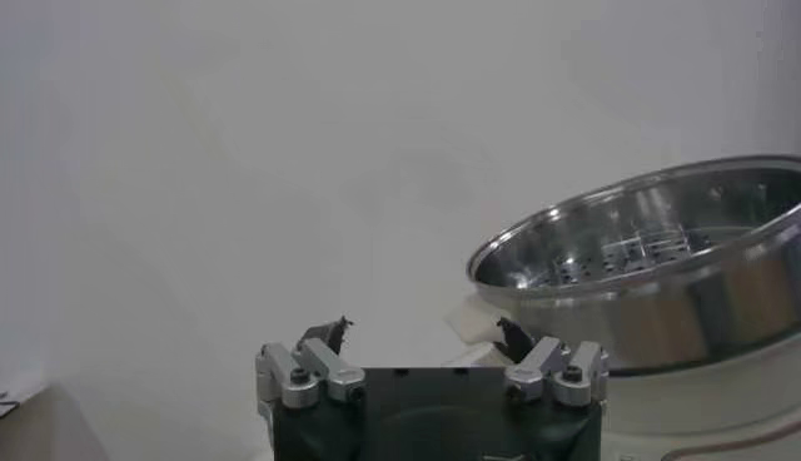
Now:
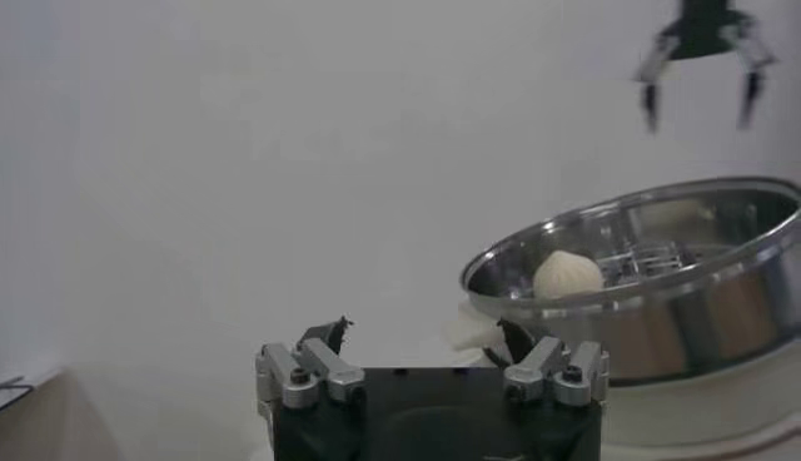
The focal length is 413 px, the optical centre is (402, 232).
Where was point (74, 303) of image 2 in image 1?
[61, 313]
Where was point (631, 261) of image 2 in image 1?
[637, 245]
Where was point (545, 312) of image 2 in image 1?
[556, 301]
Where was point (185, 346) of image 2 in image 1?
[180, 352]
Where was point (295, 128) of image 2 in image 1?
[285, 123]
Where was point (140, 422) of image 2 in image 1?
[136, 432]
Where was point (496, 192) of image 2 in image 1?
[493, 182]
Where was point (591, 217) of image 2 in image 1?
[596, 202]
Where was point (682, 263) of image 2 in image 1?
[690, 246]
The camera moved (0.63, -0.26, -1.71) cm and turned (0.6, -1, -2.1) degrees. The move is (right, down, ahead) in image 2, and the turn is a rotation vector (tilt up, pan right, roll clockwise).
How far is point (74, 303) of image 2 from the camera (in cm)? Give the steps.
Same point in image 1: (61, 313)
Lens distortion: small
Corrected for the turn = (61, 313) rotated by (-0.6, 1, 2.1) degrees = (70, 304)
Disparity in x = 70 - 74 = -4 px, too small to triangulate
Depth by eye: about 64.2 cm
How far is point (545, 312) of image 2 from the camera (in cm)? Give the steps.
Same point in image 1: (556, 301)
Lens distortion: small
Corrected for the turn = (556, 301) rotated by (-0.6, 1, 2.1) degrees = (562, 312)
Disparity in x = 562 - 545 = 17 px
Pixels from centre = 562 - 402 = 160 px
Depth = (focal length * move right - pixels from centre * move ahead) / disparity = (413 * 0.63 - 160 * (-1.71)) / 17 = (260.19 - (-273.6)) / 17 = 533.79 / 17 = 31.4 cm
